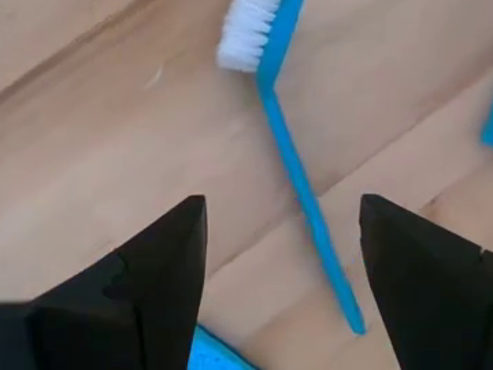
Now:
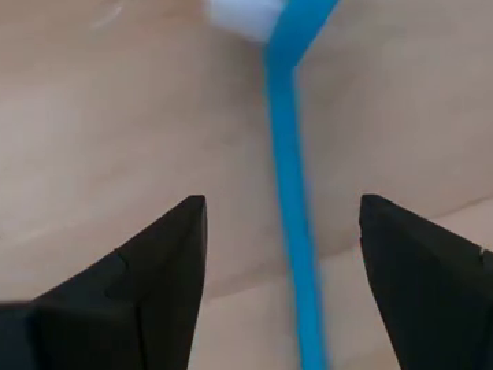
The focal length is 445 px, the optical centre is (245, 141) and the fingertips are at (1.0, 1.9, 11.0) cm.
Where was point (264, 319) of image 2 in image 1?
[288, 249]
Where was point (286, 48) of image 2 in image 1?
[267, 72]
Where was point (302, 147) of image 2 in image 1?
[289, 127]
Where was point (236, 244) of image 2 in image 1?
[260, 202]
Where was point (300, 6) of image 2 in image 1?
[270, 48]
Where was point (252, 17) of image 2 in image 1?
[244, 60]
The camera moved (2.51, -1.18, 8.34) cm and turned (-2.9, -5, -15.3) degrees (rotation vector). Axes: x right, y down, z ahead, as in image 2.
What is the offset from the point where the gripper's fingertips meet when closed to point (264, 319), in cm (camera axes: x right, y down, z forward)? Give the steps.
Same point in image 1: (288, 249)
Lens distortion: small
With the camera's turn undone = (288, 249) rotated by (2.9, 5, 15.3) degrees = (299, 239)
Parallax in y = 239 − 319 = -80 px
Pixels from centre = 239 − 141 = 98 px
Depth = (focal length × move down − pixels from centre × move ahead) ÷ parallax = (445 × (-1.18) − 98 × 8.34) ÷ (-80) = (-525.1 − 817.32) ÷ (-80) = -1342.42 ÷ (-80) = 16.8 cm
Right of the camera = (x − centre x) × depth ÷ focal length = (264 − 245) × 16.8 ÷ 445 = 0.7 cm
Down from the camera = (y − centre y) × depth ÷ focal length = (319 − 141) × 16.8 ÷ 445 = 6.7 cm
Offset = (right, down, depth) − fingertips = (0.7, 6.7, 16.8) − (1.0, 1.9, 11.0) = (-0.3, 4.8, 5.8) cm
Between the fingers? no
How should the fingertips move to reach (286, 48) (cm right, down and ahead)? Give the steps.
Same point in image 1: (267, 72)
Lens distortion: small
With the camera's turn undone = (267, 72) rotated by (2.9, 5, 15.3) degrees = (327, 62)
Parallax in x = 327 − 286 = 41 px
Pixels from centre = 327 − 245 = 82 px
Depth = (focal length × move right − pixels from centre × move ahead) ÷ parallax = (445 × 2.51 − 82 × 8.34) ÷ 41 = (1116.95 − 683.88) ÷ 41 = 433.07 ÷ 41 = 10.6 cm
Right of the camera = (x − centre x) × depth ÷ focal length = (286 − 245) × 10.6 ÷ 445 = 1.0 cm
Down from the camera = (y − centre y) × depth ÷ focal length = (48 − 141) × 10.6 ÷ 445 = -2.2 cm
Offset = (right, down, depth) − fingertips = (1.0, -2.2, 10.6) − (1.0, 1.9, 11.0) = (0.0, -4.1, -0.4) cm
Between the fingers? no
